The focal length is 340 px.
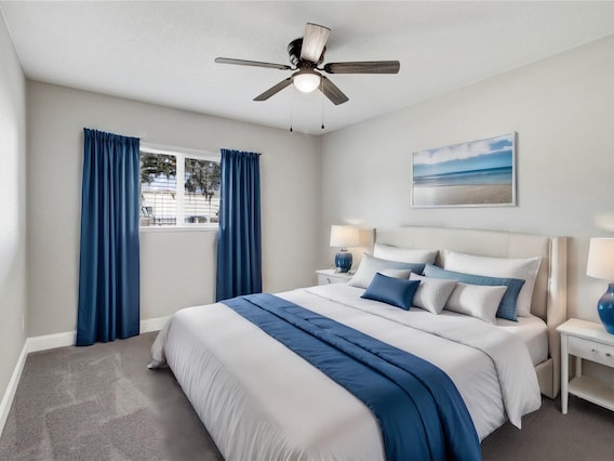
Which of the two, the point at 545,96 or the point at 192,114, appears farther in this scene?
the point at 192,114

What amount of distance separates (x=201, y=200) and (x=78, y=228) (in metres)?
1.38

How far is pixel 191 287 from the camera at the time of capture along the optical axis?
410cm

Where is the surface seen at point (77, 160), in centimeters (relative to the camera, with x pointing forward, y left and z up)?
(338, 234, 71)

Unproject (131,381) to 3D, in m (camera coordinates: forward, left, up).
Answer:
(2.66, 1.40, -1.20)

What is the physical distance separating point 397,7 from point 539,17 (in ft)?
3.18

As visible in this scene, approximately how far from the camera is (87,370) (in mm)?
2824

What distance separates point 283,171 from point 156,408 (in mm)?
3335

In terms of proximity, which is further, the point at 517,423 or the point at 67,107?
the point at 67,107

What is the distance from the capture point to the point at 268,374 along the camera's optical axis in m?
1.70

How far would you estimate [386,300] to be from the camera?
287 centimetres

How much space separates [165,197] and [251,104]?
1491 millimetres

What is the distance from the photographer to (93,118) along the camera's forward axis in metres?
3.44

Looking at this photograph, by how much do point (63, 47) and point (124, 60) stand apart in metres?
0.42

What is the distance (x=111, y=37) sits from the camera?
2417mm

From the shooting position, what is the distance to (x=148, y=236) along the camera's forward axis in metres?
3.82

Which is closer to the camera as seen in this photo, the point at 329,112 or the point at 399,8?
the point at 399,8

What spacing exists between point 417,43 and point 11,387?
3.86m

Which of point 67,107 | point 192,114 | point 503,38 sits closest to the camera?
point 503,38

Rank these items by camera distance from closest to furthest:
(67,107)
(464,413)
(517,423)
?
(464,413)
(517,423)
(67,107)

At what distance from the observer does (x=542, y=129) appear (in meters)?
2.87

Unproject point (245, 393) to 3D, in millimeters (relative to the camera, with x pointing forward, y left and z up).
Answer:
(1625, 295, -781)

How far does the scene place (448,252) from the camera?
3.28 meters
